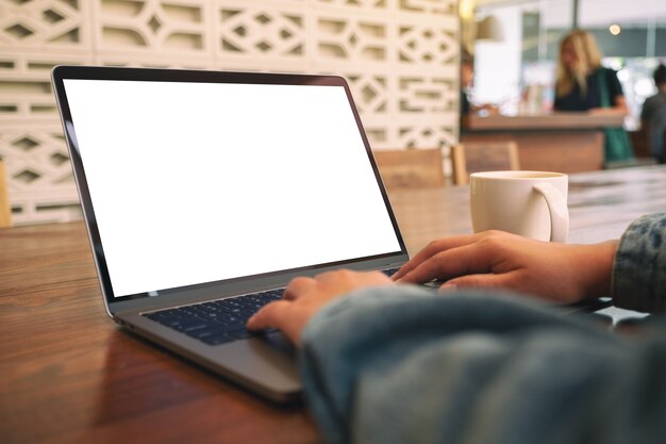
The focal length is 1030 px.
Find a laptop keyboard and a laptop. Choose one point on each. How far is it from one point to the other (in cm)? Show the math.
Laptop keyboard: pixel (220, 315), depth ≈ 86.0 cm
Laptop: pixel (221, 203), depth ≈ 99.3 cm
Gap across the image ≈ 9.7 cm
Depth gap = 99.3 - 86.0 = 13.3 cm
Straight-line distance = √(gap across the image² + depth gap²) = √(9.7² + 13.3²) = 16.5 cm
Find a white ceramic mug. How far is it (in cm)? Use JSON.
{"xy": [521, 203], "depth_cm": 109.5}
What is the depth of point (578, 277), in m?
0.906
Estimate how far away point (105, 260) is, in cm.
90.1
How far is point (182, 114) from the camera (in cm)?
100.8
